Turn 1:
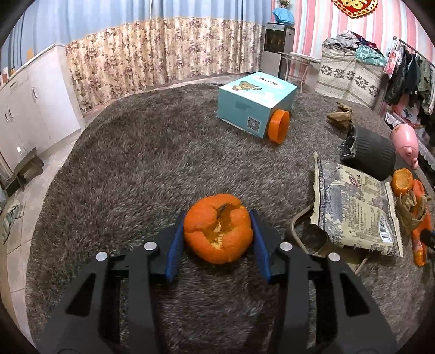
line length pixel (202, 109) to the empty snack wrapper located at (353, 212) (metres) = 0.223
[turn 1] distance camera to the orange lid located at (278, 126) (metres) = 0.168
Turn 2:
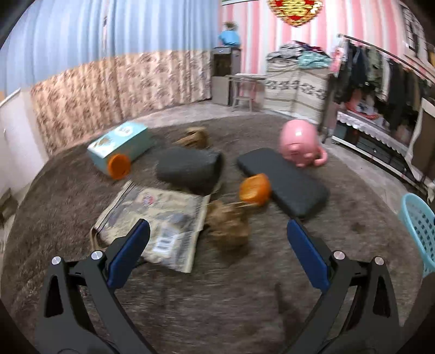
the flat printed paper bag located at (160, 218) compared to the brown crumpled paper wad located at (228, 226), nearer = brown crumpled paper wad
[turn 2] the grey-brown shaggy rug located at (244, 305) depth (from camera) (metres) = 0.113
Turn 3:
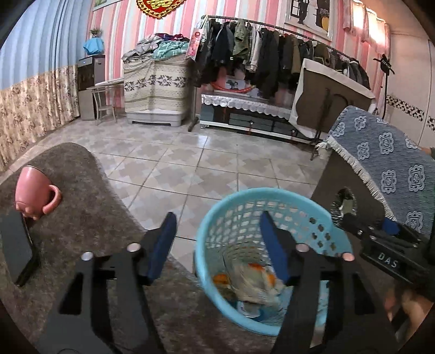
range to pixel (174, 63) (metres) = 1.436
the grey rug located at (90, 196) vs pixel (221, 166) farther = pixel (221, 166)
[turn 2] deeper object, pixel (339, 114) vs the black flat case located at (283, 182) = pixel (339, 114)
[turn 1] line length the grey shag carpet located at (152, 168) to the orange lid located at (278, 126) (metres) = 0.137
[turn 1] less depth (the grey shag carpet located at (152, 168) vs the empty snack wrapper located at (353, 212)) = empty snack wrapper
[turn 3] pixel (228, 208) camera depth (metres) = 0.266
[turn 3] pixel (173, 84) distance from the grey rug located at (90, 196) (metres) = 1.694
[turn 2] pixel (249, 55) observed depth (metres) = 2.195
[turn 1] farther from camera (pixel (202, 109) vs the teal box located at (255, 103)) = pixel (202, 109)
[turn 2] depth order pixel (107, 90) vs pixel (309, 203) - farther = pixel (107, 90)
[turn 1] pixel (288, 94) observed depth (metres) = 0.190
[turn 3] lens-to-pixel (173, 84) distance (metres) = 1.571
